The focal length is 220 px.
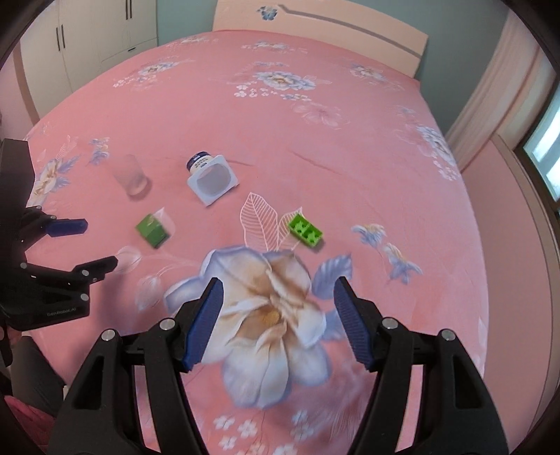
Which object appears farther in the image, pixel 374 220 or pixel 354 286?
pixel 374 220

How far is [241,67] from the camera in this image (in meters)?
0.650

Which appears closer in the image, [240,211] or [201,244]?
[201,244]

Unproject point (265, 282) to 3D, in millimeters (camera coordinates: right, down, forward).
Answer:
(-15, 66, 257)

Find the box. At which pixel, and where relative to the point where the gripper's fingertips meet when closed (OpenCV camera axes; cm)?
(151, 231), offset (-16.5, -3.3, 11.7)

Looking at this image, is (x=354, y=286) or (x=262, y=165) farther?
(x=262, y=165)

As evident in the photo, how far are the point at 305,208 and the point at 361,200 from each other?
0.108m

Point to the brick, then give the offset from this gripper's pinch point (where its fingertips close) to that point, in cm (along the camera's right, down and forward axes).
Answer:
[305, 231], offset (3.5, -3.4, 14.7)

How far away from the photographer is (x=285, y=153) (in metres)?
0.388

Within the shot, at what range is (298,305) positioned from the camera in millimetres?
249

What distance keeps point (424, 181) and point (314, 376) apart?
0.476 meters

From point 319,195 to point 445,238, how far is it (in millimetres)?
282

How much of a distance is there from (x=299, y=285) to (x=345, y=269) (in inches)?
2.70

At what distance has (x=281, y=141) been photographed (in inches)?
16.00

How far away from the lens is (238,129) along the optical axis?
41.4 centimetres

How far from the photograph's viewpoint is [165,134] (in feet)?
1.258

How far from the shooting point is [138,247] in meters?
0.256

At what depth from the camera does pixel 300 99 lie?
0.531 m

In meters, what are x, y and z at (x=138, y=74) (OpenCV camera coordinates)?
(-0.618, -0.691, 0.612)
